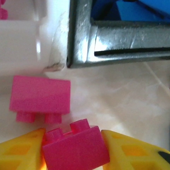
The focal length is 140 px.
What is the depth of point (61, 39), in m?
0.073
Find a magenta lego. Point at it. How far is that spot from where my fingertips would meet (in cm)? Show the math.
Where the fingertips would meet: at (74, 136), depth: about 9.4 cm
Magenta lego: at (76, 150), depth: about 7.0 cm
Forward = object depth - fingertip depth = 7.0 - 9.4 = -2.4 cm
Right of the fingertips: about 0.0 cm
Down from the fingertips: about -0.2 cm
Total distance = sqrt(forward^2 + right^2 + down^2) = sqrt((-2.4)^2 + 0.0^2 + (-0.2)^2) = 2.4 cm
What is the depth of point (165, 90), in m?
0.137
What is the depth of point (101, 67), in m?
0.125
